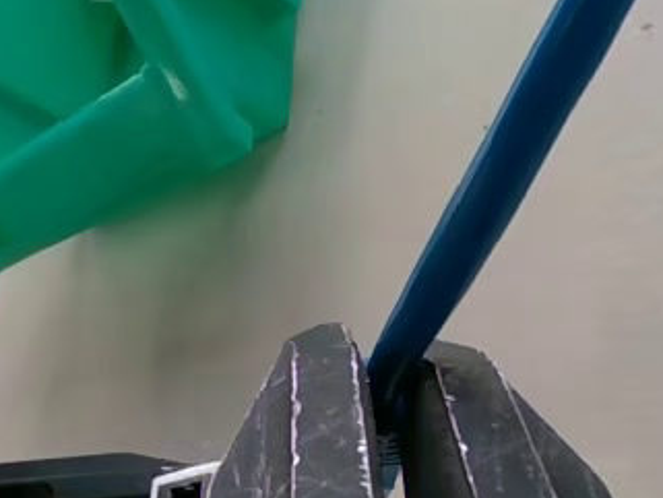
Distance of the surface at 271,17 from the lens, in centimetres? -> 22.9 centimetres
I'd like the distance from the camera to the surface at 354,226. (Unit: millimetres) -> 191 millimetres
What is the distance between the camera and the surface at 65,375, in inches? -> 9.9 inches
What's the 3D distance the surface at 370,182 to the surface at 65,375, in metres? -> 0.123 metres
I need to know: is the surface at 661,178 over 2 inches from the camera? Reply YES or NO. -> YES
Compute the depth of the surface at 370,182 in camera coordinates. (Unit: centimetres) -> 19.3 centimetres
